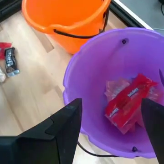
Query: hand lined up w/ the purple bucket @ <88, 78> to within 3.1 centimetres?
Result: No
Query: Which direction and how far sideways to align the fingertips with the red candy @ <131, 102>?
Result: 4.8 centimetres to the right
Query: How far is the red candy @ <131, 102> beyond where the jaws currently end, along the gripper axis?
Result: 16.0 centimetres
Query: How much farther forward along the approach axis is the purple bucket @ <88, 78> than the fingertips?
Result: 15.2 centimetres
